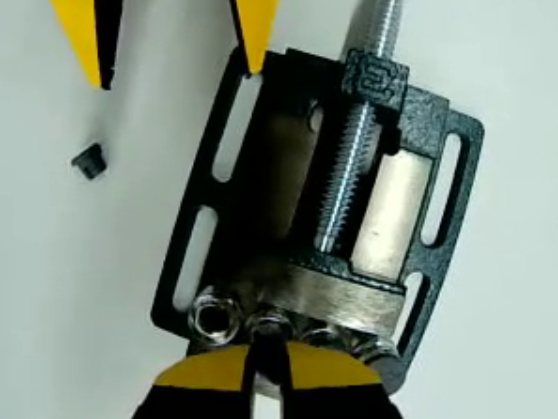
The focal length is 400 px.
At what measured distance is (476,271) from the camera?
0.194 meters

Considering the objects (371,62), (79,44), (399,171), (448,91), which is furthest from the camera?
(448,91)

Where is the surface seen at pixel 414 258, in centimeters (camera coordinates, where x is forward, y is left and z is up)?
(18.9, -6.7, -2.5)

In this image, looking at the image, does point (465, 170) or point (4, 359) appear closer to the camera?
point (465, 170)

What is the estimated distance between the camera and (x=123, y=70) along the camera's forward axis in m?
0.198

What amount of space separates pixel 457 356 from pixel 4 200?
282mm

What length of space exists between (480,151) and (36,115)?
25.1cm

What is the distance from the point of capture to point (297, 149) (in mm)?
172

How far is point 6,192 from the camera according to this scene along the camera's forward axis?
0.204m

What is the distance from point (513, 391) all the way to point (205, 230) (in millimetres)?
210

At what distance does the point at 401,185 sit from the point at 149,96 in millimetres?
136

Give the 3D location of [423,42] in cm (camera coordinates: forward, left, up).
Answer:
(19.0, -7.9, 8.8)

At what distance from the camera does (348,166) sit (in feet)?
0.519

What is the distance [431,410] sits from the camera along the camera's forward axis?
7.82 inches

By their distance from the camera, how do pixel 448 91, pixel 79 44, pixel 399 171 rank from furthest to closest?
pixel 448 91
pixel 399 171
pixel 79 44

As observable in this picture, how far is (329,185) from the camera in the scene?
0.160 m

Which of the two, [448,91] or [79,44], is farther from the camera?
[448,91]

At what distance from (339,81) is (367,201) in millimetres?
53

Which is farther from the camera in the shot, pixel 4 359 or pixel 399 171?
pixel 4 359

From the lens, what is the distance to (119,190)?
7.90 inches

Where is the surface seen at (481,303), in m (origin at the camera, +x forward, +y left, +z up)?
(0.195, -0.111, -0.054)

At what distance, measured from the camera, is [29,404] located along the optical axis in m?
0.210

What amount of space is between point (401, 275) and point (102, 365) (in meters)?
0.173
